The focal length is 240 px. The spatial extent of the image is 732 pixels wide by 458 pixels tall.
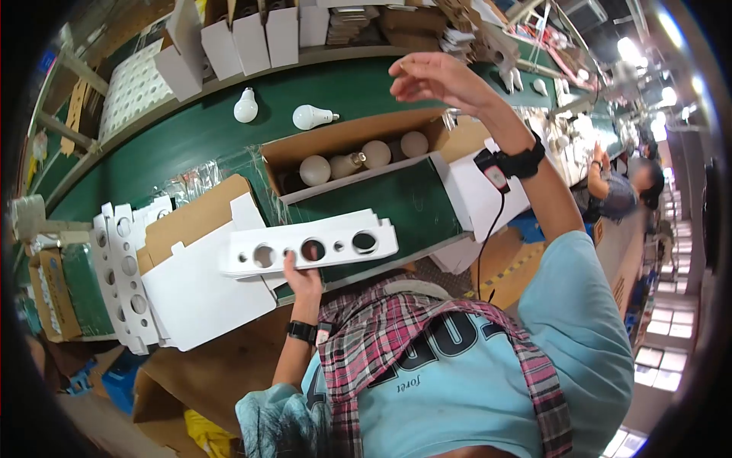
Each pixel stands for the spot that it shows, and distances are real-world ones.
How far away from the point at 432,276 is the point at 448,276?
113mm

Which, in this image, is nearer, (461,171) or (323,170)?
(323,170)

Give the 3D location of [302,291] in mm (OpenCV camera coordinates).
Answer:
(-118, 143, 442)

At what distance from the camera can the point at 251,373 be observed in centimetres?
89.4

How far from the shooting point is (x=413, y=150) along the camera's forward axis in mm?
512

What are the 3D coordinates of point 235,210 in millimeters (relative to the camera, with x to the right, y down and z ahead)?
(-306, -22, 512)

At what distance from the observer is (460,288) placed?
4.734ft

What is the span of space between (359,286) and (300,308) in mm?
286

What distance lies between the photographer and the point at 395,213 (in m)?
0.619

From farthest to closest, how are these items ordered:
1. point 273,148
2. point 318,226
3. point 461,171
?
point 461,171 → point 318,226 → point 273,148

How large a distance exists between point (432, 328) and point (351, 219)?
0.344 metres

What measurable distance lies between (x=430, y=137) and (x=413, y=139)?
0.144ft

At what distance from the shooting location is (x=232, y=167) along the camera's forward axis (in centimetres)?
53.4

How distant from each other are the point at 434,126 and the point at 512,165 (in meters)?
0.261

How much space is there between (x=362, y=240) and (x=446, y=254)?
3.126 feet

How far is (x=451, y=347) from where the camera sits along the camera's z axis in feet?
0.631

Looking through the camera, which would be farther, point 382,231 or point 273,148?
point 382,231

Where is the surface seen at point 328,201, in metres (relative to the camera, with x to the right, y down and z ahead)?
(-0.085, -0.046, 0.583)

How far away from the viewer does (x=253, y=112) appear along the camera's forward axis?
1.692 feet

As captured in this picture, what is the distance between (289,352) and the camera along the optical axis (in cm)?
37.3

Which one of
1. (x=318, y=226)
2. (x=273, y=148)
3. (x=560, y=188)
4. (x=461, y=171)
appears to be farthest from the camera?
(x=461, y=171)

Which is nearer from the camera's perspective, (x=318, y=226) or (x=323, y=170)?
(x=323, y=170)

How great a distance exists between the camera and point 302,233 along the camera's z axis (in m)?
0.517
